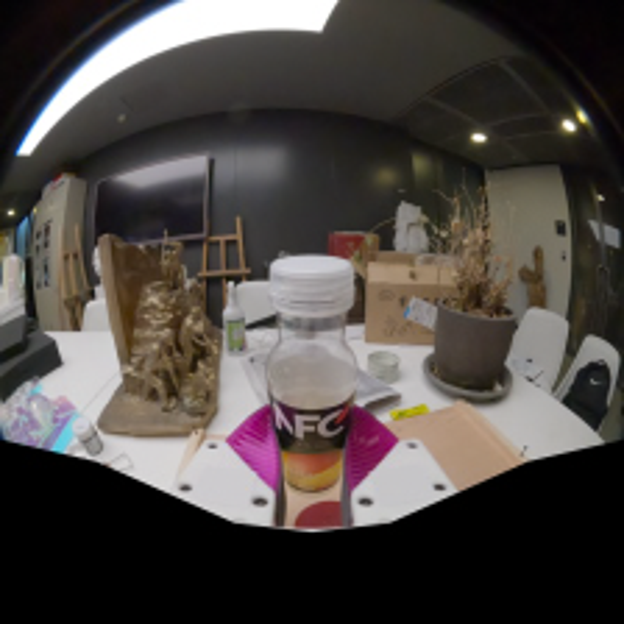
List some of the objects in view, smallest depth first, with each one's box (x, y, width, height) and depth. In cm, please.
- brown paper envelope: [387, 401, 137, 89], 32.9 cm
- bronze sculpture: [100, 237, 120, 198], 42.7 cm
- potted dried plant: [429, 187, 86, 203], 43.0 cm
- yellow marker: [390, 404, 39, 17], 44.7 cm
- small white bottle: [223, 281, 22, 73], 68.5 cm
- cardboard box: [365, 254, 92, 91], 76.8 cm
- white chair: [237, 281, 39, 45], 168.3 cm

